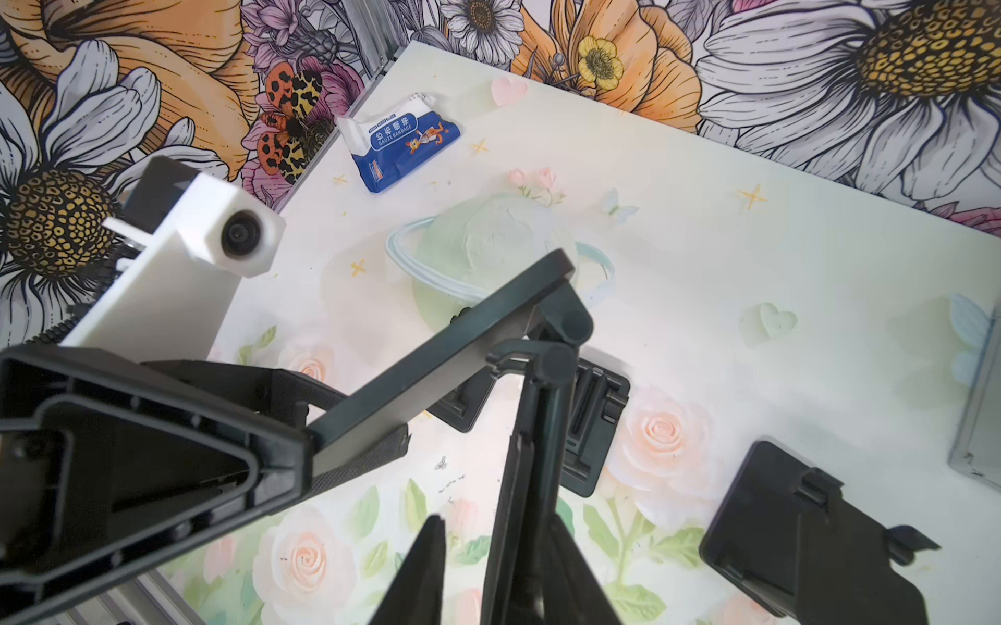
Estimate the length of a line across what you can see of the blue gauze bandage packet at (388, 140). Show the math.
Actual size ≈ 12.3 cm
Endpoints: (353, 157), (440, 116)
Size in the image = sqrt((440 - 353)^2 + (157 - 116)^2) = 96 px
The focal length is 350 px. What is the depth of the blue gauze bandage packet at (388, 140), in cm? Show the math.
Distance from the camera = focal length * actual size / size in the image = 350 * 12.3 / 96 = 44.8 cm
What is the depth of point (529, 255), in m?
0.41
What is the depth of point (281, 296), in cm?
43.7
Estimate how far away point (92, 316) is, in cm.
12.3
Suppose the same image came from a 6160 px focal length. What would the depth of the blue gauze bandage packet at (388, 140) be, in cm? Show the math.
Distance from the camera = focal length * actual size / size in the image = 6160 * 12.3 / 96 = 789.2 cm
